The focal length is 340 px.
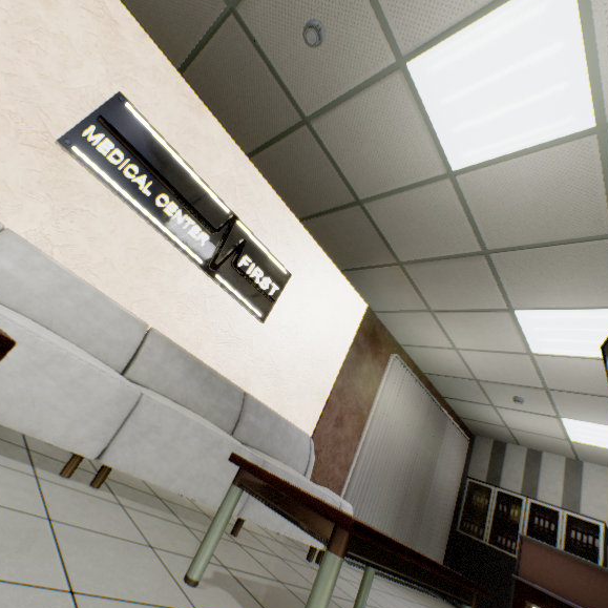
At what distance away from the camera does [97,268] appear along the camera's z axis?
283 cm

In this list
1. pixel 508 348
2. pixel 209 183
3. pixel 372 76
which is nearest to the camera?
pixel 372 76

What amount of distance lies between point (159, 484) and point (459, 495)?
755 cm

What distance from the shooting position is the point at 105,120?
9.12 ft

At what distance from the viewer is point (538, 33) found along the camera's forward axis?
6.55 feet

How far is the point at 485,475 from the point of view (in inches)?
294

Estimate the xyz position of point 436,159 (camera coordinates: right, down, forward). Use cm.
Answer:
(115, -126, 291)

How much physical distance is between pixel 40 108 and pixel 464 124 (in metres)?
3.28

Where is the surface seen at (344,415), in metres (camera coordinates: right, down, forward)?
(0.61, 1.64, 4.95)

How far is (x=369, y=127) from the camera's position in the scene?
2.94 m

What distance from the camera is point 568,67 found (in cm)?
206

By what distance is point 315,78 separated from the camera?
279cm

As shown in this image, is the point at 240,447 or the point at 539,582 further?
the point at 539,582

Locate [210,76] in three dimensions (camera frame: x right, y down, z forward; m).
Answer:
(-0.89, -2.19, 3.21)

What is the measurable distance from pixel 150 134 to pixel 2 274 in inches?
68.3

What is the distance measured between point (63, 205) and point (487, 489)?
8845 millimetres

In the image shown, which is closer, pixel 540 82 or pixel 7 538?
pixel 7 538

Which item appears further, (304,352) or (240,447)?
(304,352)

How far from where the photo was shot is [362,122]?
2.92 meters

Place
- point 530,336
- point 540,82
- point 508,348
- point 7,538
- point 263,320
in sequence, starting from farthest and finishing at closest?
point 508,348 → point 530,336 → point 263,320 → point 540,82 → point 7,538

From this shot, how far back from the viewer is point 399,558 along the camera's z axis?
1.44 metres

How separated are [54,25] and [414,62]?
2835mm

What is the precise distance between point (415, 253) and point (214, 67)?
281 centimetres
